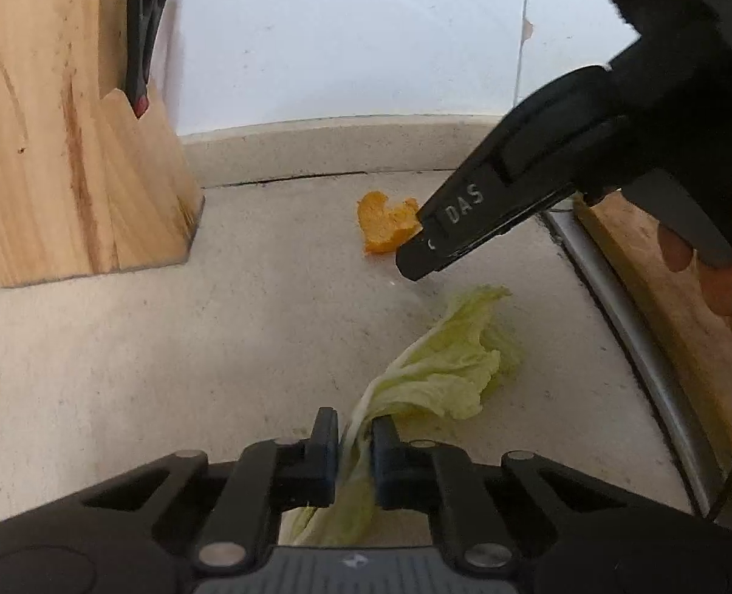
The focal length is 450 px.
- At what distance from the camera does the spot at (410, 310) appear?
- about 220 millimeters
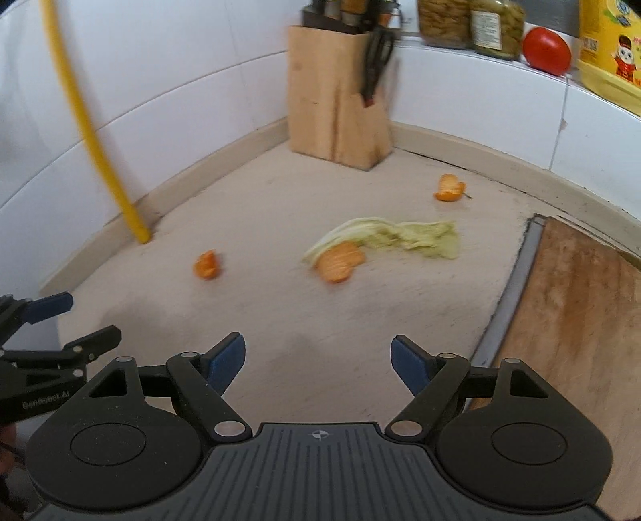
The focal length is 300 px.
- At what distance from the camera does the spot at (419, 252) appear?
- about 282 millimeters
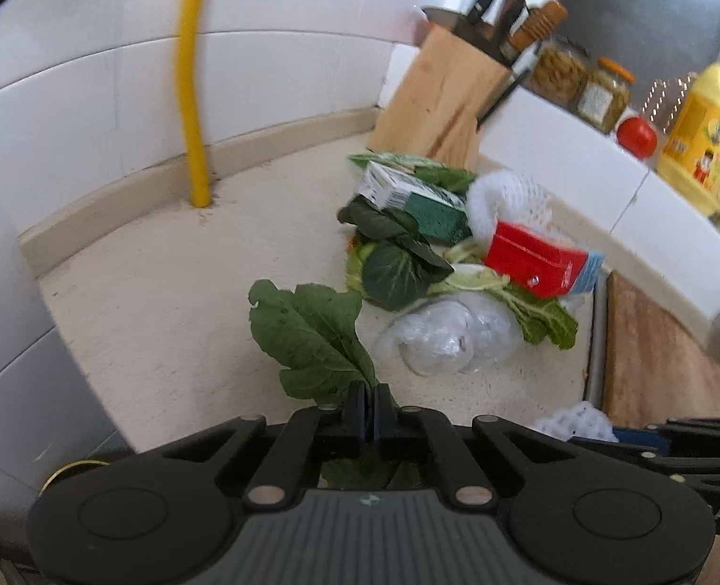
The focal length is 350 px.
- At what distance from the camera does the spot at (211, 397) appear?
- about 192 millimeters
